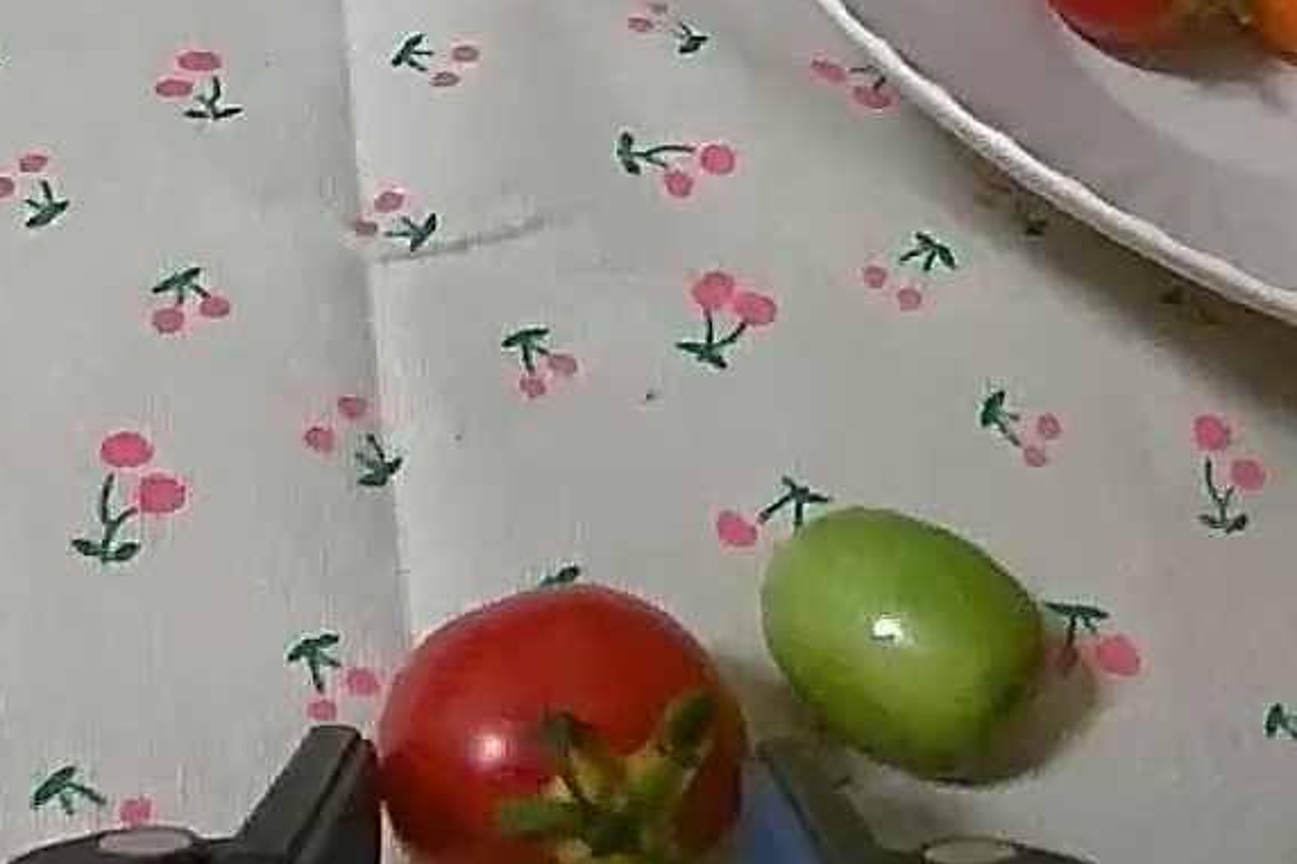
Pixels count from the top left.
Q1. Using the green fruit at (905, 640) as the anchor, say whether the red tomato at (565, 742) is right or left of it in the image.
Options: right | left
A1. left

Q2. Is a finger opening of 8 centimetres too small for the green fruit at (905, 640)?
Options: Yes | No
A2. No

